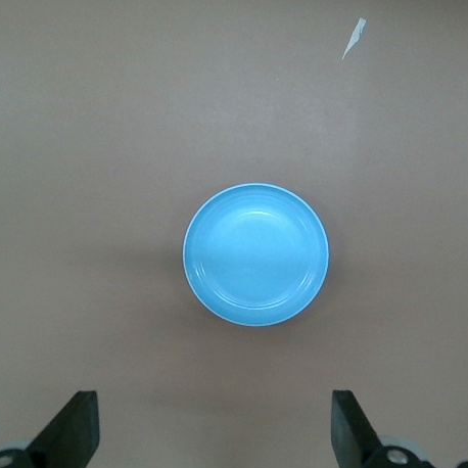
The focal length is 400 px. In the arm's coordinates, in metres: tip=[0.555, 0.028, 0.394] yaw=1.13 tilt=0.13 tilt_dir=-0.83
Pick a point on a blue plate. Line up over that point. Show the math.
Blue plate: at (254, 242)
Going straight down, the gripper lands at: (247, 235)
Error right in the image ≈ 0.010 m
Error up in the image ≈ -0.011 m
Image right, in the arm's axes = (cos(yaw), sin(yaw)) = (cos(1.13), sin(1.13)) = (0.427, 0.904)
Image up, in the arm's axes = (-sin(yaw), cos(yaw)) = (-0.904, 0.427)
Move = error right * image right + error up * image up = 0.010 * (0.427, 0.904) + (-0.011) * (-0.904, 0.427) = (0.014, 0.004) m
Target = tip + move = (0.555, 0.028) + (0.014, 0.004) = (0.569, 0.032) m
Length of the move = sqrt(0.014^2 + 0.004^2) = 0.015 m
Lined up before the move (within 0.02 m)? 0.015 < 0.02, so yes
